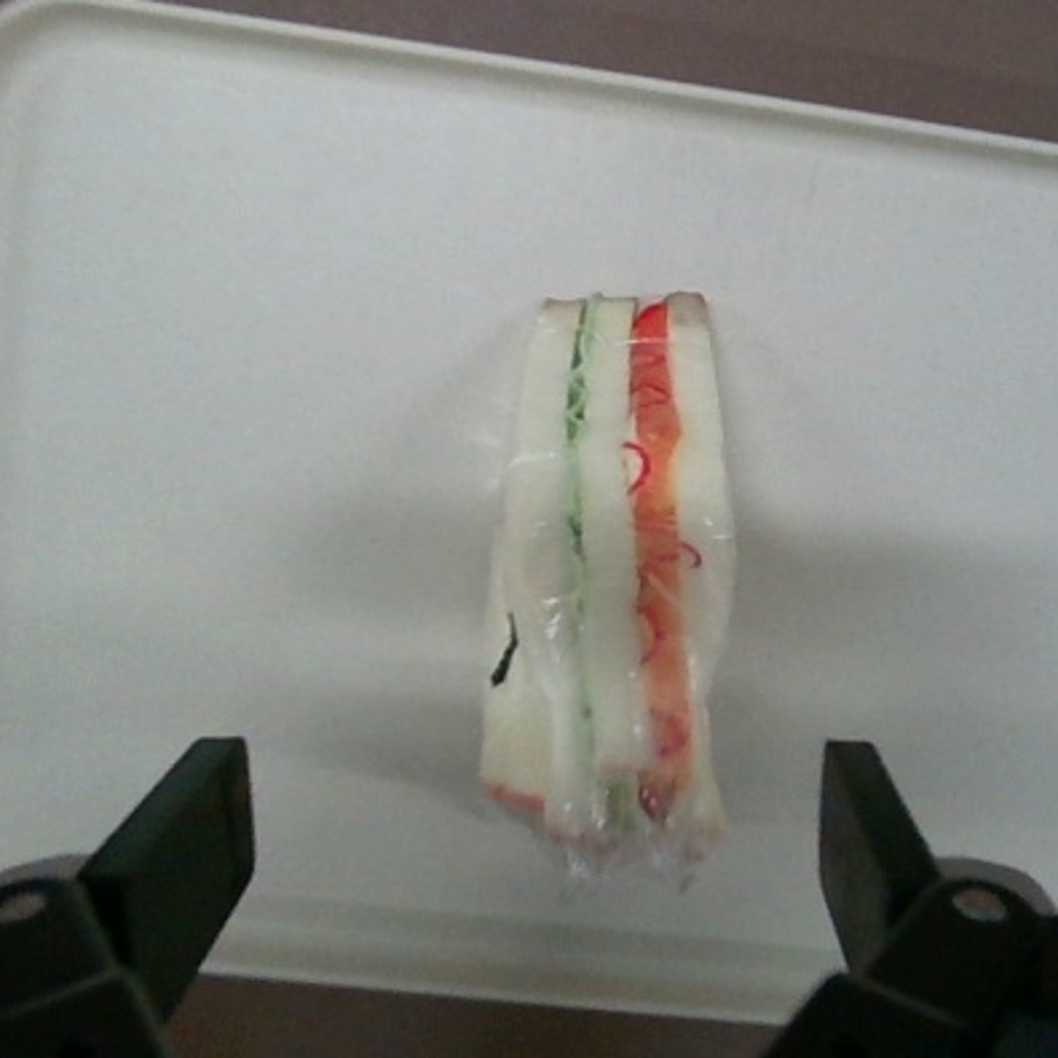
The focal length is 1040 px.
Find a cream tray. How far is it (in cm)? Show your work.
Location: (159, 440)
Endpoints: (502, 997), (643, 81)
Size in pixels = √((643 - 502)² + (997 - 81)²) = 927 px
Real size ≈ 27.0 cm
Distance from the camera = focal length × real size / size in pixels = 1040 × 27.0 / 927 = 30.3 cm
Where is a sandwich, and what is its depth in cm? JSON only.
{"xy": [609, 577], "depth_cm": 23.0}
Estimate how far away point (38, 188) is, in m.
0.280
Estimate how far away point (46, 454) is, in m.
0.287
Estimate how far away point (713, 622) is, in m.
0.228
